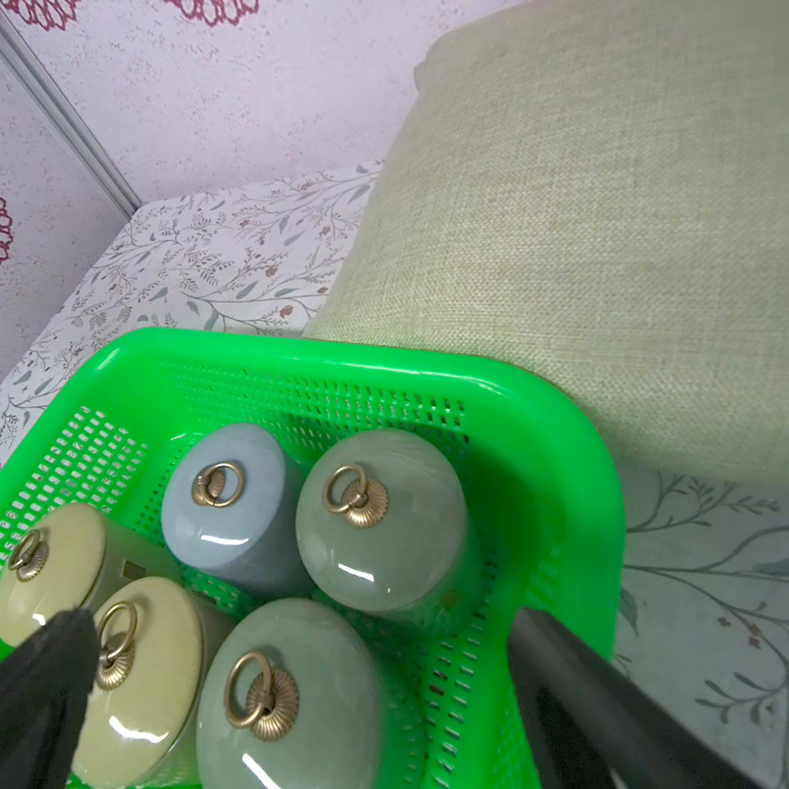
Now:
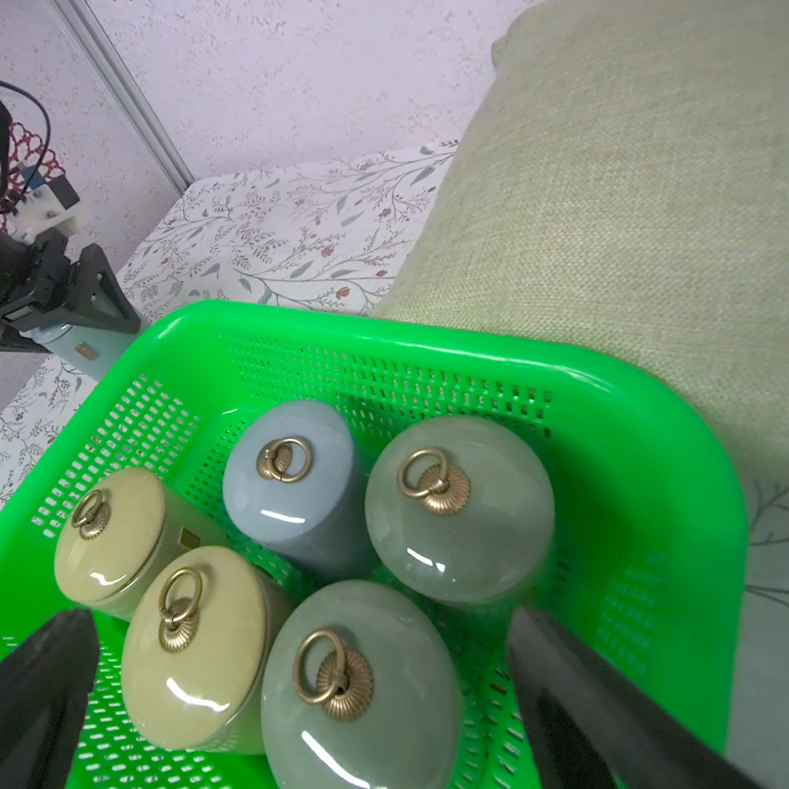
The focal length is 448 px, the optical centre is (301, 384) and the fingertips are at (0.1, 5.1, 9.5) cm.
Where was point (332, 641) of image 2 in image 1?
[260, 662]
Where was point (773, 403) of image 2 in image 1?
[649, 400]
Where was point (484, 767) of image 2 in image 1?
[424, 769]
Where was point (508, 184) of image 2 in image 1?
[417, 206]
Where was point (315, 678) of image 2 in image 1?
[245, 701]
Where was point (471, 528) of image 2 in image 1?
[393, 538]
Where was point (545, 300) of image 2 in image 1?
[451, 315]
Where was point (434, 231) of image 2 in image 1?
[358, 252]
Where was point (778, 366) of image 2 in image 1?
[649, 366]
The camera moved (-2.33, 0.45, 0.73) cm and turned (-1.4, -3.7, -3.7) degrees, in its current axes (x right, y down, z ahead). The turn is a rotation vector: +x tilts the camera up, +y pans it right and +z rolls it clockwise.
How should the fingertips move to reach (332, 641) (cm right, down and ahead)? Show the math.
Match in image 1: (260, 662)
Lens distortion: small
With the camera's turn undone = (260, 662) rotated by (1.4, 3.7, 3.7) degrees = (272, 644)
Parallax in x = 272 − 332 = -60 px
Pixels from centre = 272 − 301 = -29 px
Depth = (focal length × move right − pixels from centre × move ahead) ÷ parallax = (448 × (-2.33) − (-29) × 0.73) ÷ (-60) = (-1043.84 − (-21.17)) ÷ (-60) = -1022.67 ÷ (-60) = 17.0 cm
Right of the camera ≈ 1.2 cm
Down from the camera ≈ 9.1 cm
From the fingertips = (right, down, depth) − fingertips = (1.2, 9.1, 17.0) − (0.1, 5.1, 9.5) = (1.1, 4.0, 7.5) cm
Between the fingers? no
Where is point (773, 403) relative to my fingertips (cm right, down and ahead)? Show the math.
Match in image 1: (649, 400)
Lens distortion: small
With the camera's turn undone = (649, 400) rotated by (1.4, 3.7, 3.7) degrees = (696, 414)
Parallax in x = 696 − 773 = -77 px
Pixels from centre = 696 − 301 = 395 px
Depth = (focal length × move right − pixels from centre × move ahead) ÷ parallax = (448 × (-2.33) − 395 × 0.73) ÷ (-77) = (-1043.84 − 288.35) ÷ (-77) = -1332.19 ÷ (-77) = 17.3 cm
Right of the camera = (x − centre x) × depth ÷ focal length = (773 − 301) × 17.3 ÷ 448 = 18.2 cm
Down from the camera = (y − centre y) × depth ÷ focal length = (403 − 384) × 17.3 ÷ 448 = 0.7 cm
From the fingertips = (right, down, depth) − fingertips = (18.2, 0.7, 17.3) − (0.1, 5.1, 9.5) = (18.1, -4.4, 7.8) cm
Between the fingers? no
